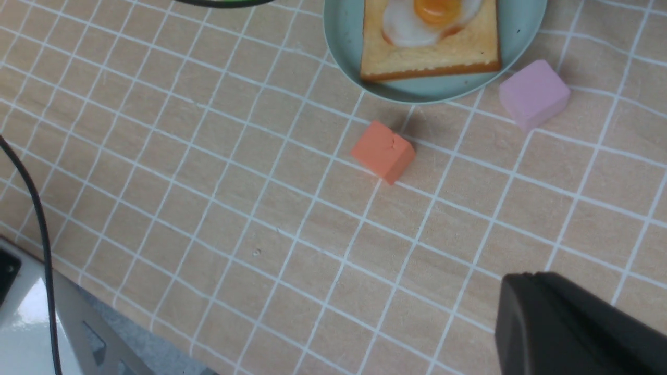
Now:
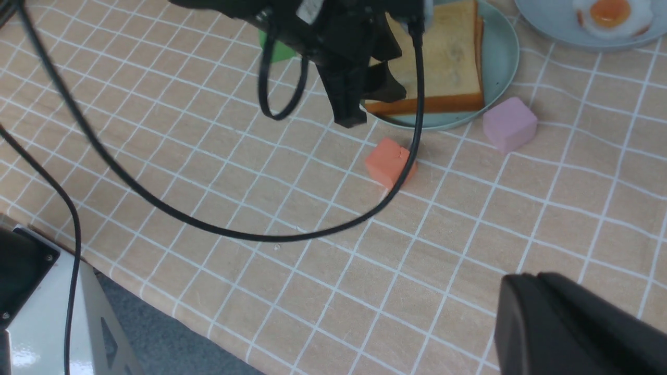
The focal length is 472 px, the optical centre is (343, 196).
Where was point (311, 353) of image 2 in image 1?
out of view
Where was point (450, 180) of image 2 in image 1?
[457, 168]
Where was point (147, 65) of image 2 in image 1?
[86, 18]
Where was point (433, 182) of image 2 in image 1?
[437, 171]
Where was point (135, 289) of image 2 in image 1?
[107, 300]
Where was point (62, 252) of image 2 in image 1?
[25, 259]
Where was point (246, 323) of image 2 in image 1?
[229, 343]
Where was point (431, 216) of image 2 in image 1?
[435, 215]
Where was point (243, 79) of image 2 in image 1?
[200, 34]
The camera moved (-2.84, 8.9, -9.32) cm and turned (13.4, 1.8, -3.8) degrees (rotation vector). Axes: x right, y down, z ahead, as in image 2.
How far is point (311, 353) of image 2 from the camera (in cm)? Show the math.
Match in image 1: out of view, so can't triangulate
Estimated depth: about 43.8 cm
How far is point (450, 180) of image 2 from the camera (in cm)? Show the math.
Match in image 1: (457, 168)
Lens distortion: small
Corrected for the turn = (457, 168) rotated by (-13.4, -1.8, 3.8) degrees = (441, 286)
Parallax in y = 286 - 180 = 106 px
Pixels from centre = 286 - 196 = 90 px
Depth = (focal length * move down - pixels from centre * move ahead) / parallax = (472 * 8.9 - 90 * (-9.32)) / 106 = (4200.8 - (-838.8)) / 106 = 5039.6 / 106 = 47.5 cm
